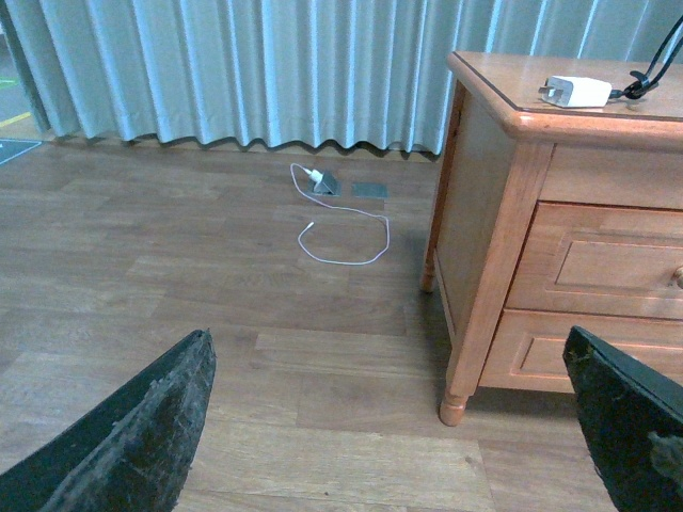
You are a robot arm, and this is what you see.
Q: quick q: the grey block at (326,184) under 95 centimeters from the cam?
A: No
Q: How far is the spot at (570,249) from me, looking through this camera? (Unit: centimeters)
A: 47.6 centimeters
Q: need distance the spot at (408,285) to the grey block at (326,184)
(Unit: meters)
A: 0.555 meters
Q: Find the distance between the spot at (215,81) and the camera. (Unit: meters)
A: 1.611 meters
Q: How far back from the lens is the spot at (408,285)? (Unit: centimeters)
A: 101.7 centimeters
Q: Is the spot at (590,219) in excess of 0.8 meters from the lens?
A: No
